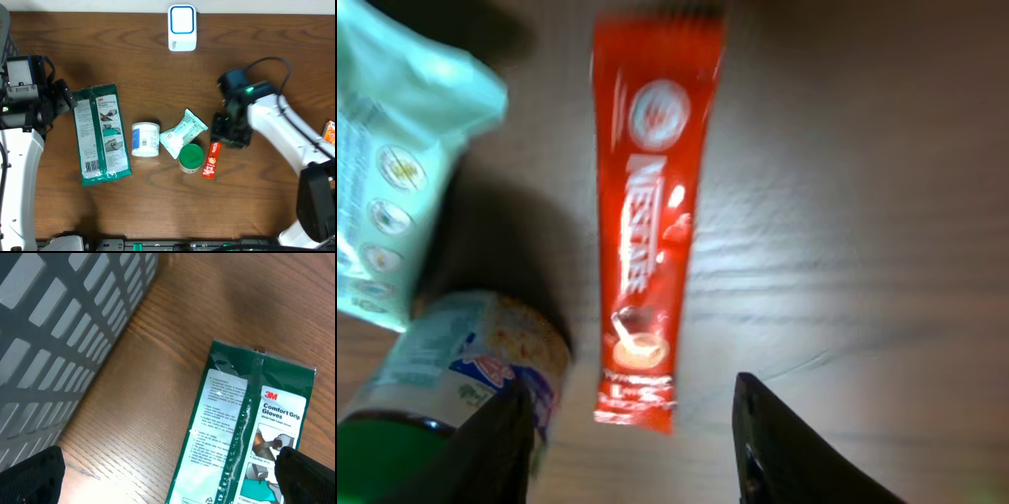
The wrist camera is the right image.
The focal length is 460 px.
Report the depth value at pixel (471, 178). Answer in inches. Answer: 6 in.
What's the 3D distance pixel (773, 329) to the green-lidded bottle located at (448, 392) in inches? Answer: 4 in.
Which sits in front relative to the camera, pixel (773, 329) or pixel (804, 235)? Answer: Pixel (804, 235).
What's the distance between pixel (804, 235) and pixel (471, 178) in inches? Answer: 4 in.
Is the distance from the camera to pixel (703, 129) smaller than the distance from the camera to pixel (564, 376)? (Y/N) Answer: Y.
